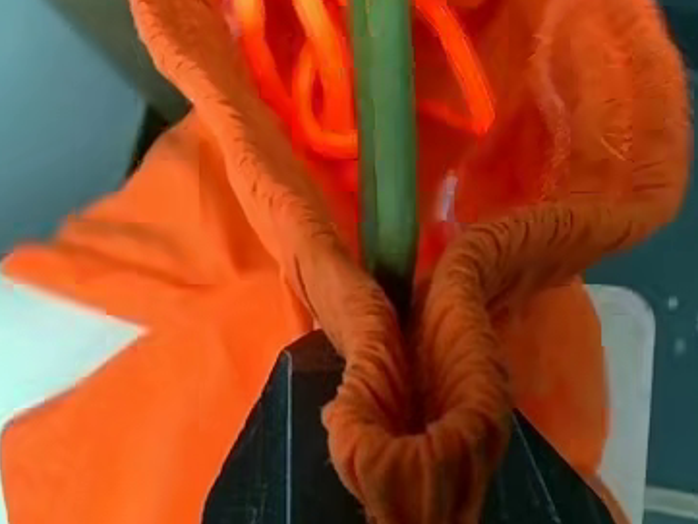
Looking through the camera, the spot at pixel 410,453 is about 61 millimetres away.
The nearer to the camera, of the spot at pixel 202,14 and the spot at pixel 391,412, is the spot at pixel 391,412.
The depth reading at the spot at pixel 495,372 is 68 millimetres.
